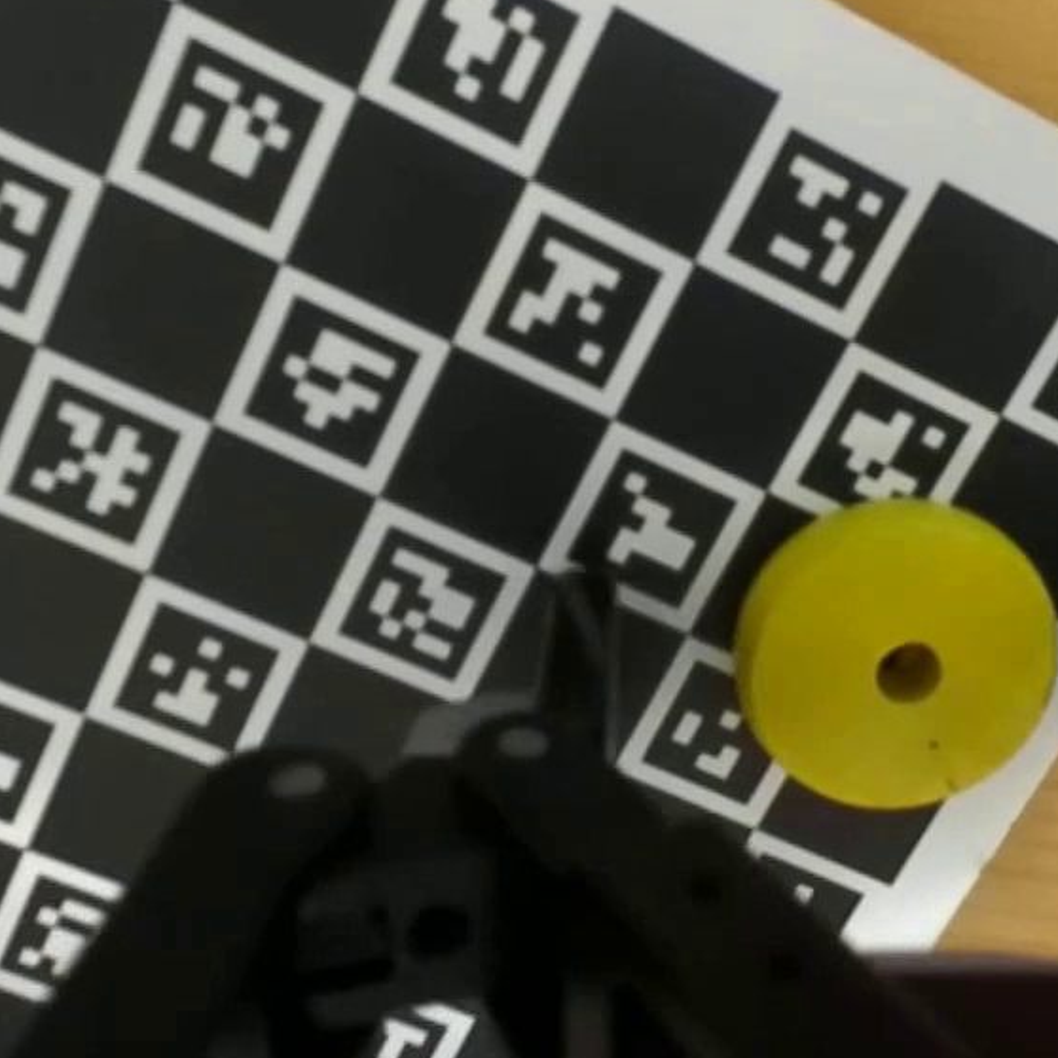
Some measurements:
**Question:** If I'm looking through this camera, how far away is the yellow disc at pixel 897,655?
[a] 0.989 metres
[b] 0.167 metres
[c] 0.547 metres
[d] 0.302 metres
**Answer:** b

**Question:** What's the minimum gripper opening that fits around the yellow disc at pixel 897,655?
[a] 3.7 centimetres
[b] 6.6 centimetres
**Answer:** a

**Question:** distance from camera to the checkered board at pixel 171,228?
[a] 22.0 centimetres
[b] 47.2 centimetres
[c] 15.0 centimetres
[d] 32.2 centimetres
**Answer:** c

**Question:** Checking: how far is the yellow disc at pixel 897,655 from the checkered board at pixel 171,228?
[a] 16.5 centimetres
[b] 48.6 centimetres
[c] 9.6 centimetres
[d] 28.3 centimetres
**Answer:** c

